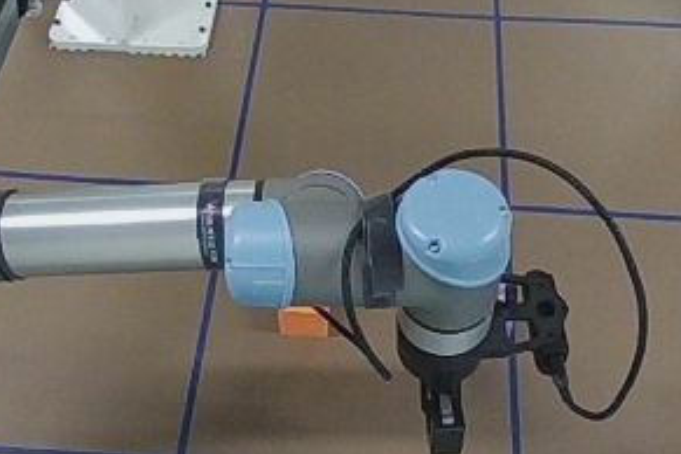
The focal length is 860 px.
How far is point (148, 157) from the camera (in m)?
1.29
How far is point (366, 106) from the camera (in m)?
1.35
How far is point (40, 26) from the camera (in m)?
1.44
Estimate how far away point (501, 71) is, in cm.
139.3
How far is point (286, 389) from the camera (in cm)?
107.4
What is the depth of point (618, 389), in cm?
107.5
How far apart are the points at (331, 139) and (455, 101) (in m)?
0.21
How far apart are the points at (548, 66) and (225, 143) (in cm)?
53.6
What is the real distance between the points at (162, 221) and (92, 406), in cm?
45.2
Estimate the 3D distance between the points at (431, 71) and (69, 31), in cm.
59.9
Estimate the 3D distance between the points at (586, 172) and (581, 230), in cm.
11.5
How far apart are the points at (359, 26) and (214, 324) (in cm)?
59.7
